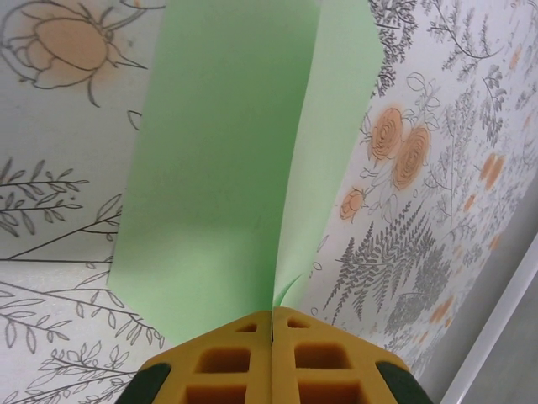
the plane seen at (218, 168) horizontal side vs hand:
left
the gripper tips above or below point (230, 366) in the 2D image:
above
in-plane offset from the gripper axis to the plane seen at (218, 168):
1.7 cm to the left, 3.6 cm up
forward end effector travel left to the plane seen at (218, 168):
3.1 cm
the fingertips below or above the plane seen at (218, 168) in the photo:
below
